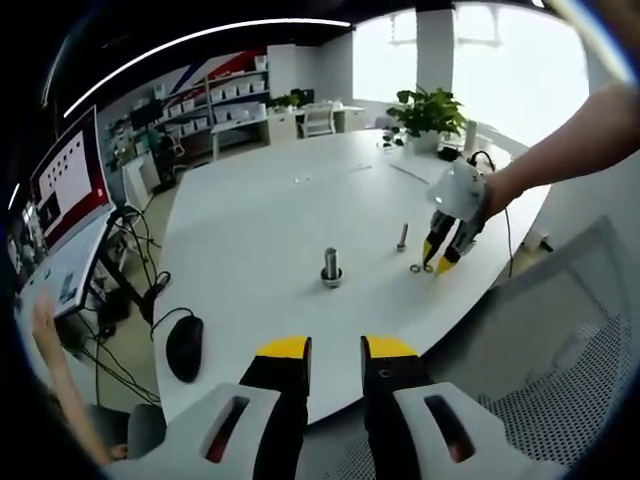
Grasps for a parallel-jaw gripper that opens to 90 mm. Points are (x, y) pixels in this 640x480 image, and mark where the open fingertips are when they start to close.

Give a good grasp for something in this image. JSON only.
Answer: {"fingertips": [[321, 267], [341, 266]]}

